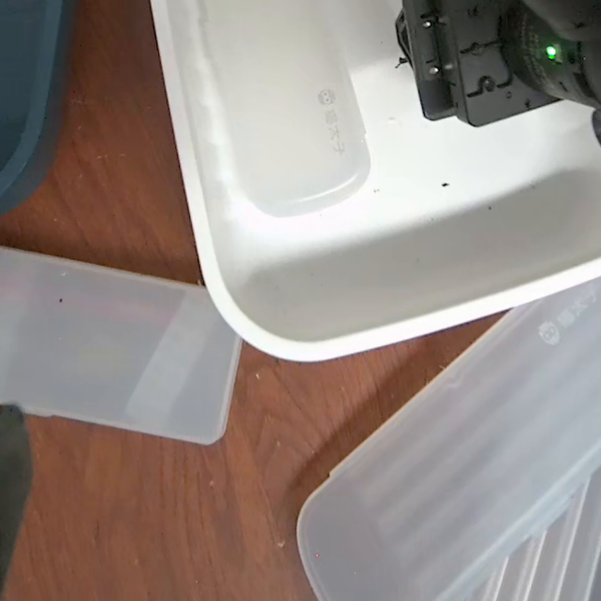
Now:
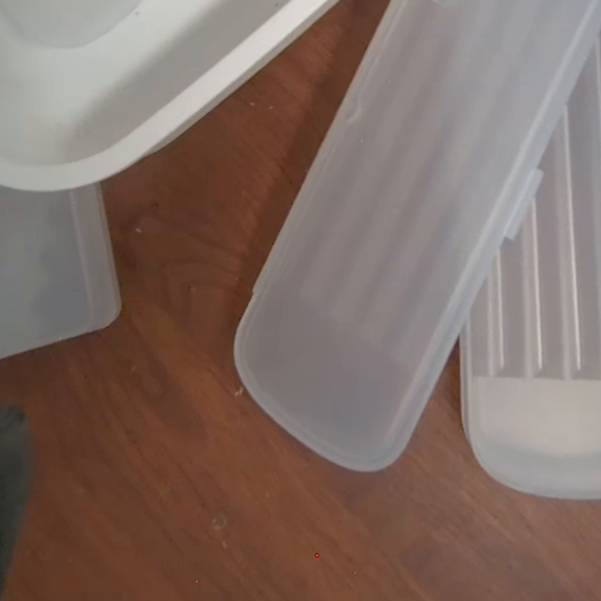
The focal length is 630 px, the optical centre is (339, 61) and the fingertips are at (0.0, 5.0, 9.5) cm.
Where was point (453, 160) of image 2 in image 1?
[506, 455]
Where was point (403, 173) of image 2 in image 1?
[467, 444]
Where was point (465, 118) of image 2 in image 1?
[526, 428]
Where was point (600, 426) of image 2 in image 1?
out of view
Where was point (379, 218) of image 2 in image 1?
[439, 469]
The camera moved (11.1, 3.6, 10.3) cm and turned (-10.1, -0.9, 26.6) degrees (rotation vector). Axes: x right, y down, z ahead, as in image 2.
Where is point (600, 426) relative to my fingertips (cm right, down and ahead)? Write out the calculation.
Same point in image 1: out of view, so can't triangulate
Depth ≈ 23.5 cm
Right of the camera ≈ 9.8 cm
Down from the camera ≈ 12.7 cm
From the fingertips = (right, down, depth) - fingertips = (9.8, 12.7, 23.5) - (0.0, 5.0, 9.5) = (9.8, 7.7, 14.0) cm
Is that point where the fingertips would close? no
